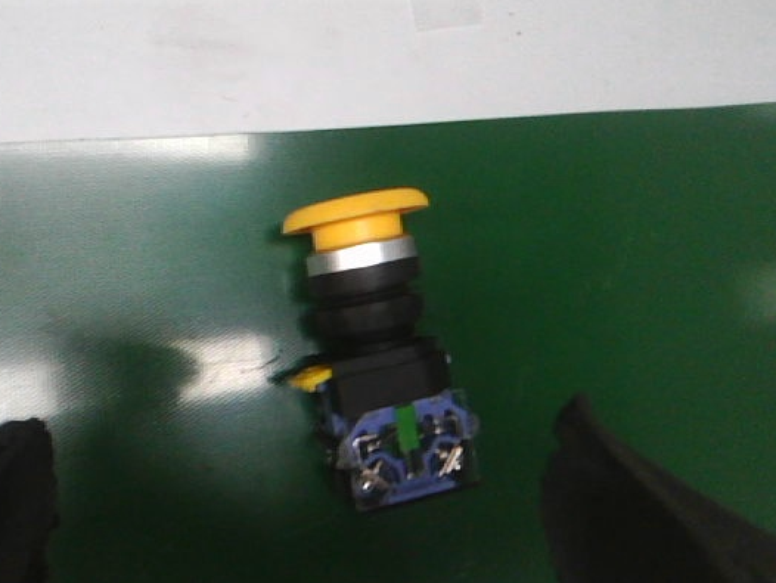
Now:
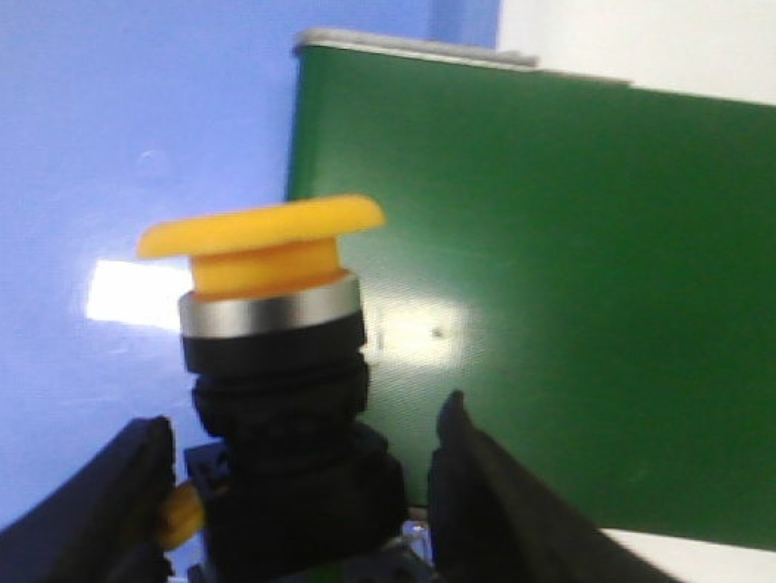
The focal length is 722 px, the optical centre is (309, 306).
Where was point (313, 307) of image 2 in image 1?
moved
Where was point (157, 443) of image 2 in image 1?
on the gripper
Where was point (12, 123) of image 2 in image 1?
out of view
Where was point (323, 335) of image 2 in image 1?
moved
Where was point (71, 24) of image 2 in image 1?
out of view
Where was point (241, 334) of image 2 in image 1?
moved
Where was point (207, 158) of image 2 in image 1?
out of view
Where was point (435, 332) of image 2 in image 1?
out of view
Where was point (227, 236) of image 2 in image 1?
moved
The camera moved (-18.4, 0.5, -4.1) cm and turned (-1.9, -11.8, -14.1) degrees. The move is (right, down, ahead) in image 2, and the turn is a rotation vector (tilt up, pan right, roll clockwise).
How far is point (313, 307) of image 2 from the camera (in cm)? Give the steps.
Match in image 1: it moved, so can't triangulate
Depth: about 10.9 cm
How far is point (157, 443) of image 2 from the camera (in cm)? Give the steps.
Match in image 1: it moves with the camera, so can't triangulate
Depth: about 11.4 cm
